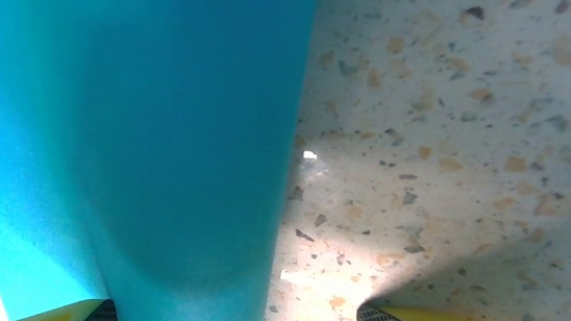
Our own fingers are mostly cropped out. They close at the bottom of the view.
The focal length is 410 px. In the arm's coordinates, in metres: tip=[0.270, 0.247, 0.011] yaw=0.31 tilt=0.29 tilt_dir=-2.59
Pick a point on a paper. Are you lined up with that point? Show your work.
Paper: pixel (113, 70)
Going straight down, the gripper lands at: (247, 311)
Gap right in the picture ≈ -0.024 m
Gap up in the picture ≈ 0.057 m
Picture right, in the arm's axes = (cos(yaw), sin(yaw)) = (cos(0.31), sin(0.31)) = (0.952, 0.305)
Picture up, in the arm's axes = (-sin(yaw), cos(yaw)) = (-0.305, 0.952)
Move = gap right × picture right + gap up × picture up = -0.024 × (0.952, 0.305) + 0.057 × (-0.305, 0.952) = (-0.040, 0.047) m
New position = tip + move = (0.270, 0.247) + (-0.040, 0.047) = (0.230, 0.294) m
Distance to move = √((-0.040)² + 0.047²) = 0.062 m
Lined up (within 0.02 m)? 0.062 ≥ 0.02, so no
